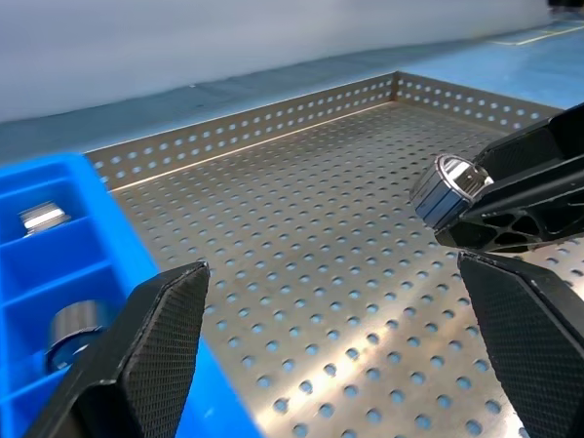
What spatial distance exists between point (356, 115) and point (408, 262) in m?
0.295

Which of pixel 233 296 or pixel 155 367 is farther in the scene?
pixel 233 296

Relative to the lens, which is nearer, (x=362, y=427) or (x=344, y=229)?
(x=362, y=427)

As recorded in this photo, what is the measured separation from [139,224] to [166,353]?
26.0cm

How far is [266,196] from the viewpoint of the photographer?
1.121 ft

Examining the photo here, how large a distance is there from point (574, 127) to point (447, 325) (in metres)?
0.118

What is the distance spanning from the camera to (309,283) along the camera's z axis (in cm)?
24.8

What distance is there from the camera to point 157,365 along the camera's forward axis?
71 millimetres

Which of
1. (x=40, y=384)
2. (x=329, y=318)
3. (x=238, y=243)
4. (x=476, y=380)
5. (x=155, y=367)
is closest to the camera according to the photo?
(x=155, y=367)

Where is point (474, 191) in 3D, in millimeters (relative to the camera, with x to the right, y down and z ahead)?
(67, -10, 139)

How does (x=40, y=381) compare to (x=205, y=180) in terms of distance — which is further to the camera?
(x=205, y=180)

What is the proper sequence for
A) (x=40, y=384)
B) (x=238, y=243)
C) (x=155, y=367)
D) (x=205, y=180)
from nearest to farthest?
(x=155, y=367), (x=40, y=384), (x=238, y=243), (x=205, y=180)

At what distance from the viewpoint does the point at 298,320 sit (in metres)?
0.223

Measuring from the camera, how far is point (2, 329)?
177 millimetres

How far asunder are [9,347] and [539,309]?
203mm

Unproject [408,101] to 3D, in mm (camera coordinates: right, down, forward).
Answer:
(163, -163, 532)

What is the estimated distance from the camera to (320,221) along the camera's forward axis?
1.001 feet

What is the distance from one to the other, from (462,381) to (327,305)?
82mm

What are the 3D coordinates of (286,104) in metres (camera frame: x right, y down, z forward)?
(-0.007, -0.137, 0.460)

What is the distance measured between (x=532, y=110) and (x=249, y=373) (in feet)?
1.317

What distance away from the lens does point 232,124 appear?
0.424 meters

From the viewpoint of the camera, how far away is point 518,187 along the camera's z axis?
0.121m

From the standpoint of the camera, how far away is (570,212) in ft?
0.370
